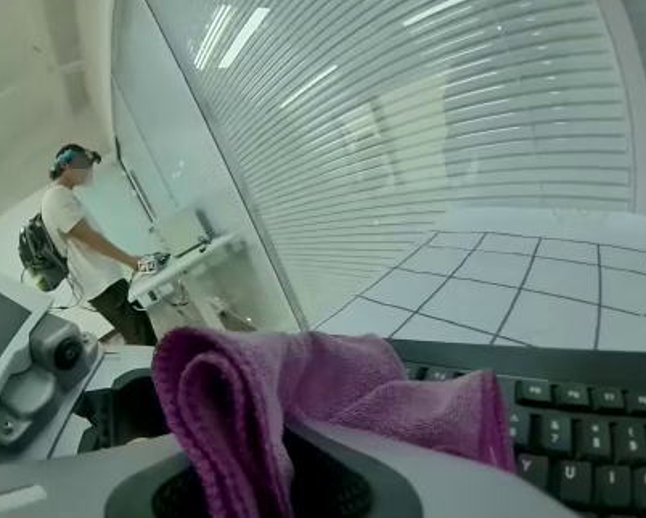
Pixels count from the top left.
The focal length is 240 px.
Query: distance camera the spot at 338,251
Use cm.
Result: 76.3 cm
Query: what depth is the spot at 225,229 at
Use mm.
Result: 1230 mm
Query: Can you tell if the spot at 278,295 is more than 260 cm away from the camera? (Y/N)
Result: N
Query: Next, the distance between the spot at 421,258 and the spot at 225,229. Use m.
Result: 1.133 m
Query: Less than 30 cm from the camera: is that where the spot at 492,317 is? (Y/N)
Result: Y
